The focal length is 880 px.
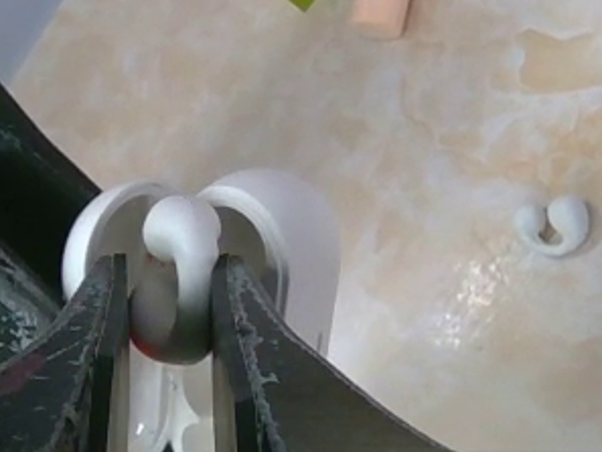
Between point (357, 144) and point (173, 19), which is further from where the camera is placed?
point (173, 19)

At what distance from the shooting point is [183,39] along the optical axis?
0.498 m

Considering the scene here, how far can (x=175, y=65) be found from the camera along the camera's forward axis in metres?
0.498

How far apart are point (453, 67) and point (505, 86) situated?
0.089 feet

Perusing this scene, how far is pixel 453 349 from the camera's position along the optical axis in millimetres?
369

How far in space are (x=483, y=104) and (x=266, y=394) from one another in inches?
12.50

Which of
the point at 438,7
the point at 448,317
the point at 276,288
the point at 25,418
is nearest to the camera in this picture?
the point at 25,418

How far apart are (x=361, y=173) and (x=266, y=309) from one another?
0.298 meters

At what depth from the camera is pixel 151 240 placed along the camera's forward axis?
14.4 cm

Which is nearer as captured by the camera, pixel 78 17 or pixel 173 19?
pixel 173 19

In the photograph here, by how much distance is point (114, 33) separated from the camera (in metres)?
0.533

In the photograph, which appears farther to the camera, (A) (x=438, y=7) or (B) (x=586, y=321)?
(A) (x=438, y=7)

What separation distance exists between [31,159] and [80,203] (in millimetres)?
13

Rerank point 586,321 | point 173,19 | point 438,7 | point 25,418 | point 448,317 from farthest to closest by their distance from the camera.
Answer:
point 173,19 → point 438,7 → point 448,317 → point 586,321 → point 25,418

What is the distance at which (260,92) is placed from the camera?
0.458 m

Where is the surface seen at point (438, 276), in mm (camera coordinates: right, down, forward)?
(56, 21, 380)

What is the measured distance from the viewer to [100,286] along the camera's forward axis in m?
0.124

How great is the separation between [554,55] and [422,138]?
6.5 centimetres

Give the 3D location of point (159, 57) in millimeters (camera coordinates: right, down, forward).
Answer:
(-84, -99, 506)

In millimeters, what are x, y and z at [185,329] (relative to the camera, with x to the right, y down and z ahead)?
(-18, 16, 138)

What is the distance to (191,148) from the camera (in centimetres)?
47.5

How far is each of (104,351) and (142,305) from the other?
3.8 cm

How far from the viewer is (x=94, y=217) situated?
14.6cm
